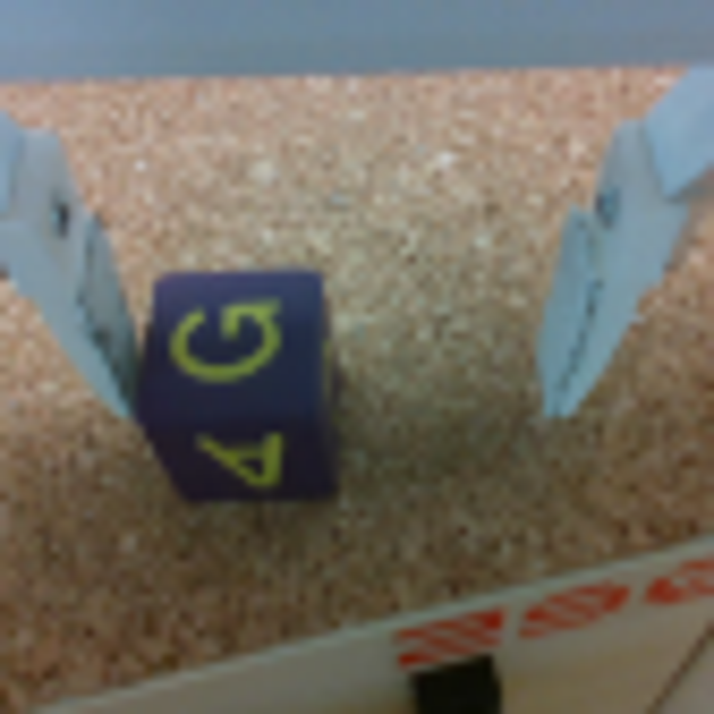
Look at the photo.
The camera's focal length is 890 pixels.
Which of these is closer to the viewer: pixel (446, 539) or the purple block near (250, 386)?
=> purple block near (250, 386)
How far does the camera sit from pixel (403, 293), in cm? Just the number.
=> 22.1
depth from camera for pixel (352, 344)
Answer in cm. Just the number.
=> 21.5
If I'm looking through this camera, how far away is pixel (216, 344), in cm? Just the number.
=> 16.2
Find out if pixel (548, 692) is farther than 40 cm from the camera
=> no
